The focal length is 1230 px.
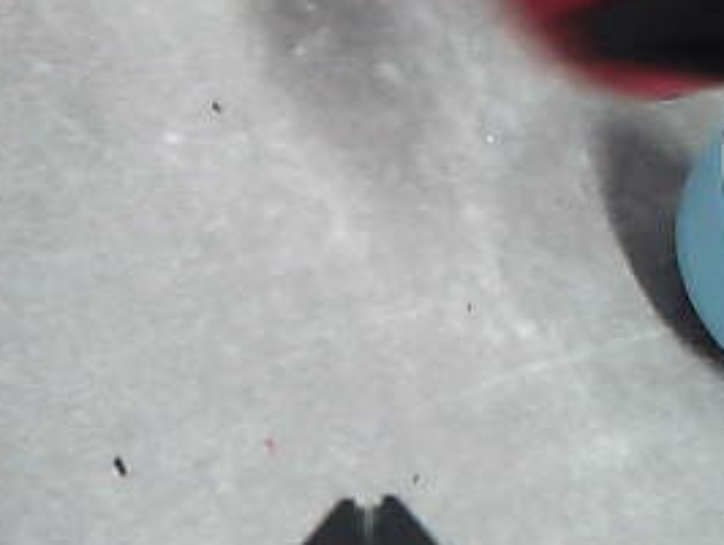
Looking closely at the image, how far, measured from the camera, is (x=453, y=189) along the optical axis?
1.391ft

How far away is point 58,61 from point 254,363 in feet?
0.360

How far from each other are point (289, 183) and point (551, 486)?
0.411 feet

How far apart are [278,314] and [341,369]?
0.025 metres

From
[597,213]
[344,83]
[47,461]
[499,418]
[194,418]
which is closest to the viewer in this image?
[47,461]

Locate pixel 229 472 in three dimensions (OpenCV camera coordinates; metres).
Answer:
(-0.036, 0.054, 0.337)

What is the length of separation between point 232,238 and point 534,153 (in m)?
0.133

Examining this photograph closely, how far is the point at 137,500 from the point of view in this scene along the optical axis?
12.66 inches

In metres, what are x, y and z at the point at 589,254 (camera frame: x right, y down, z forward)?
(0.081, -0.006, 0.442)

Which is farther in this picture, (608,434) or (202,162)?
(608,434)

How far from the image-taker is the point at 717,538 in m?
0.408

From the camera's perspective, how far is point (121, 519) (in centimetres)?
31.7

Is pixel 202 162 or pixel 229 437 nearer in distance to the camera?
pixel 229 437

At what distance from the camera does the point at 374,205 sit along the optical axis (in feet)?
1.325

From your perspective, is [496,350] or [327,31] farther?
[327,31]

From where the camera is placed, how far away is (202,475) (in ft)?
1.093

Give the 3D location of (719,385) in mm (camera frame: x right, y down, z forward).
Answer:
(128, 40, 442)

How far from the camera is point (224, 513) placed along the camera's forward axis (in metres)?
0.331

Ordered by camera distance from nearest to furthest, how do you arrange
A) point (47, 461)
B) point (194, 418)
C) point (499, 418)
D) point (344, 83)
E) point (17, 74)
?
point (47, 461), point (194, 418), point (17, 74), point (499, 418), point (344, 83)

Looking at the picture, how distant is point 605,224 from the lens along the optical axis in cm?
45.3

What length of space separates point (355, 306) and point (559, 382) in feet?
0.250

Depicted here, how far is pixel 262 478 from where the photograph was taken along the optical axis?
34.1cm

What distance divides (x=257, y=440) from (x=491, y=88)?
17.8cm
